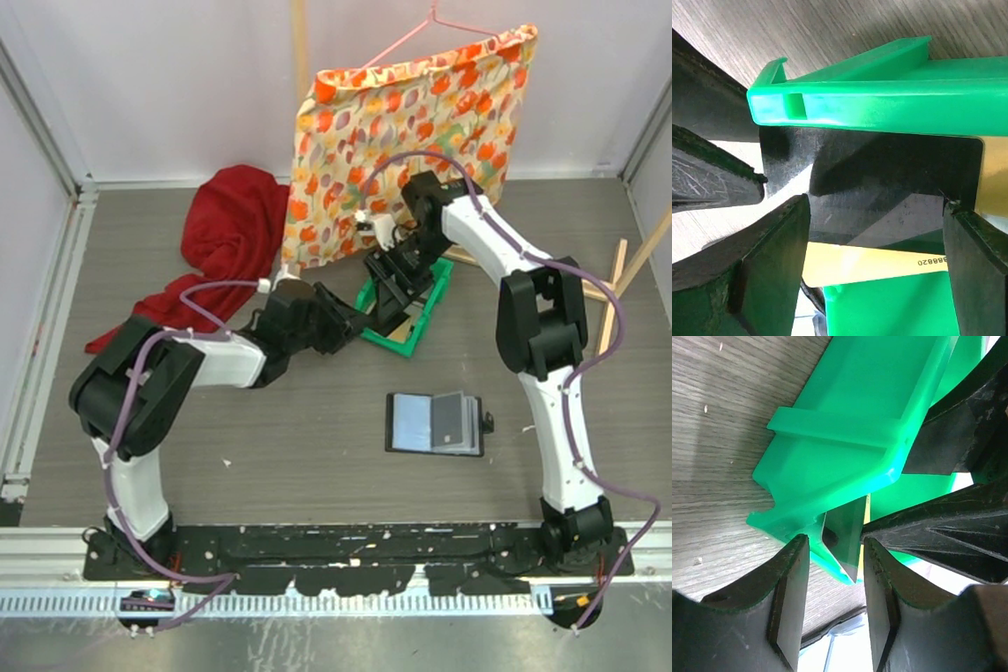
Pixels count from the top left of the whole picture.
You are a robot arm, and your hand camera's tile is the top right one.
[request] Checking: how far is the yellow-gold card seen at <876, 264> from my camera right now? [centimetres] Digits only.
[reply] 16
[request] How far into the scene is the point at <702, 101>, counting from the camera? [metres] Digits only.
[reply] 0.15
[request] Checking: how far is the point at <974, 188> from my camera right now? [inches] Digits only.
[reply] 5
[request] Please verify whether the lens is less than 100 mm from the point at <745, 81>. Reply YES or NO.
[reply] NO
